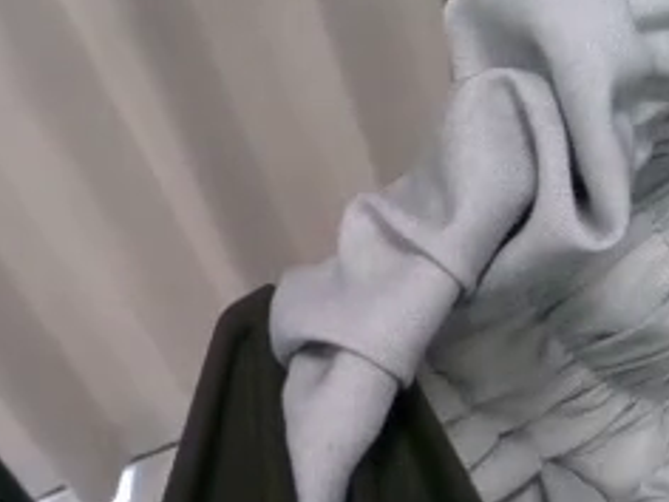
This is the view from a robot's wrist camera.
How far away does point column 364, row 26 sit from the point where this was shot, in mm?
around 1248 mm
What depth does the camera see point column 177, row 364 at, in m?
around 1.505 m
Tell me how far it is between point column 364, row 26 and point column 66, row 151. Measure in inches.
around 16.9 in
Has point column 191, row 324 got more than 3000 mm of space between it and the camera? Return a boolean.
false
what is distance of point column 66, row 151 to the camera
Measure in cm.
around 123.9 cm
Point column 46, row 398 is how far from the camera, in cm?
around 144.9 cm
